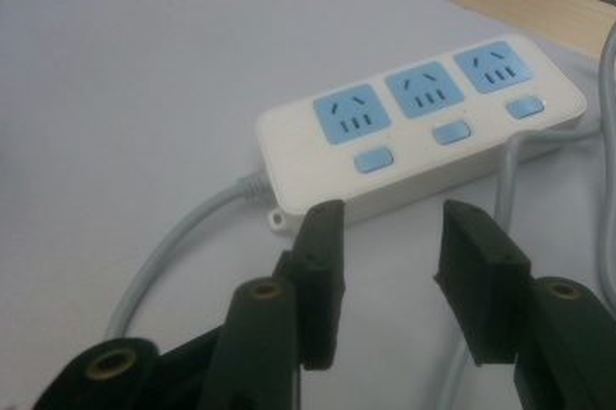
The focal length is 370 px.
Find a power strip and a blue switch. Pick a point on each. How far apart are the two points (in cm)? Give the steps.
Power strip: pixel (377, 142), depth ≈ 18.6 cm
Blue switch: pixel (522, 106), depth ≈ 19.1 cm
Offset across the image ≈ 7.8 cm
Depth offset = 19.1 - 18.6 = 0.5 cm
Total distance = √(offset across the image² + depth offset²) = √(7.8² + 0.5²) = 7.8 cm
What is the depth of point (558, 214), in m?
0.19
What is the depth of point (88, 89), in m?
0.27
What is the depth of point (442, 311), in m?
0.17
